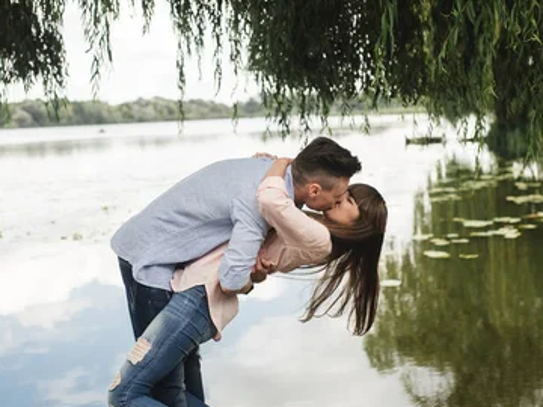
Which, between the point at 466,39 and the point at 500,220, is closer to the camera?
the point at 466,39

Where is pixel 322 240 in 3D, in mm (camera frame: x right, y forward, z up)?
(140, 2286, -102)

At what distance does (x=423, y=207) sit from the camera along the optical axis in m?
14.0

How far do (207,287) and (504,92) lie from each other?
56.6 inches

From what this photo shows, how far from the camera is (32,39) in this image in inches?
135

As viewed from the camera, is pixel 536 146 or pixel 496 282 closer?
pixel 536 146

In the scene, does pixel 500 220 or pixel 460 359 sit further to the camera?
pixel 500 220

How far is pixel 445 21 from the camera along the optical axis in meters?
2.95

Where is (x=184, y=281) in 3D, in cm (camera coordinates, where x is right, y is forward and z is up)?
(-25, 240, -23)

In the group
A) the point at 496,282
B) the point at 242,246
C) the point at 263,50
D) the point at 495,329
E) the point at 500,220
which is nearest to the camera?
the point at 242,246

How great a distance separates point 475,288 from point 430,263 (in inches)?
52.9

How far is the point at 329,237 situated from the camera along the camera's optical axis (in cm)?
231

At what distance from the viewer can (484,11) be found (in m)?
2.70

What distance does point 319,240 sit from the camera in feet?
7.49

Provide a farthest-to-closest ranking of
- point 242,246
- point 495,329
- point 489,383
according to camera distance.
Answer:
point 495,329
point 489,383
point 242,246

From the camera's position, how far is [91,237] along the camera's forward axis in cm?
1199

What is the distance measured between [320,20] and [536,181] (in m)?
14.7

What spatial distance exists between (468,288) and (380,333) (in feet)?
5.57

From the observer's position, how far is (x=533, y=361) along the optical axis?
19.8ft

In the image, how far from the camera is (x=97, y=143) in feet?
146

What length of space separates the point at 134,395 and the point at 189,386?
15.6 inches

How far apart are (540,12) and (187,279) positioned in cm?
152

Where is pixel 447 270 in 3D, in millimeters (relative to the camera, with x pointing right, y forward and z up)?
(1944, 9100, -743)
